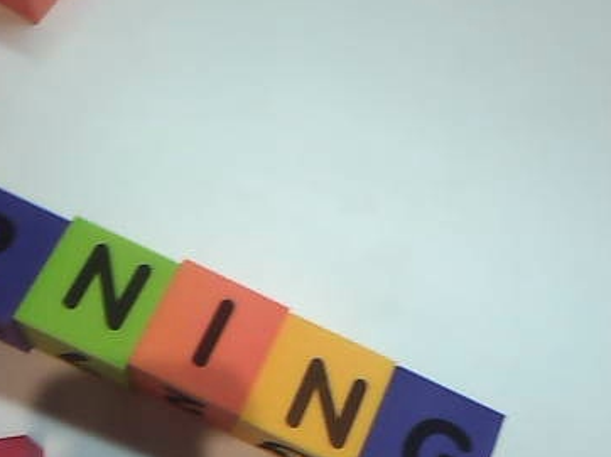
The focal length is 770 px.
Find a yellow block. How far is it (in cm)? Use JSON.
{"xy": [319, 387], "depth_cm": 31.1}
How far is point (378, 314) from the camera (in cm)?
37.7
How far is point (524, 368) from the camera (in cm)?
37.8
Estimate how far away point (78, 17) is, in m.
0.40
